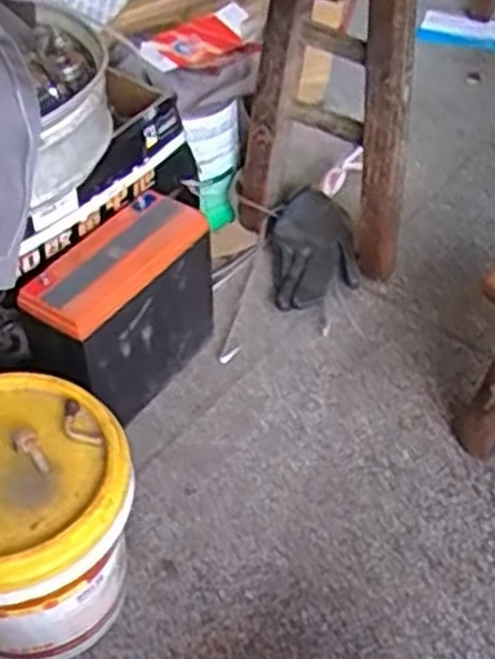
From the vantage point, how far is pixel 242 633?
702 millimetres

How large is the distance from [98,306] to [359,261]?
1.226 feet

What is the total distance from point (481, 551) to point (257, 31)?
58.6 centimetres

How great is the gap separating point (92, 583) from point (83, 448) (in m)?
0.101

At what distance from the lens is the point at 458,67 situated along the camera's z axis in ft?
4.551

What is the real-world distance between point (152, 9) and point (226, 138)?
181mm

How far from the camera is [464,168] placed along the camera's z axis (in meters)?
1.195

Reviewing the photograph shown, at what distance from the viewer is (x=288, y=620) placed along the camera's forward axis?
2.335 feet

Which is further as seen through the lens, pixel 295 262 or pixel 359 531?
pixel 295 262

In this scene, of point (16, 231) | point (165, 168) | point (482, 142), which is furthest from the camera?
point (482, 142)

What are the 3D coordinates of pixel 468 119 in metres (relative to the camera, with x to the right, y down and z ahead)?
(0.321, -0.305, 1.281)

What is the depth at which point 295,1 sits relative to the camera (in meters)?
0.876

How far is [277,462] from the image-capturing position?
0.822 metres

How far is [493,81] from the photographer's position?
1.374m

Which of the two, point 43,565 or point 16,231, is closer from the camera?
point 43,565

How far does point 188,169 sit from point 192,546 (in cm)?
41.1

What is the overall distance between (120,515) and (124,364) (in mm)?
219

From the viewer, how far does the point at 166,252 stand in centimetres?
79.6

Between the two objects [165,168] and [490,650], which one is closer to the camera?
[490,650]

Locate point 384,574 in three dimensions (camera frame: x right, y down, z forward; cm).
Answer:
(11.6, 20.8, 74.3)

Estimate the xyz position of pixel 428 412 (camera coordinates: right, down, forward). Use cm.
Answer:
(17.9, 8.2, 87.1)

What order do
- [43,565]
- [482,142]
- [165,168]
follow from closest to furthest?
[43,565]
[165,168]
[482,142]

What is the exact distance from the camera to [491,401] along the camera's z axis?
0.780 meters
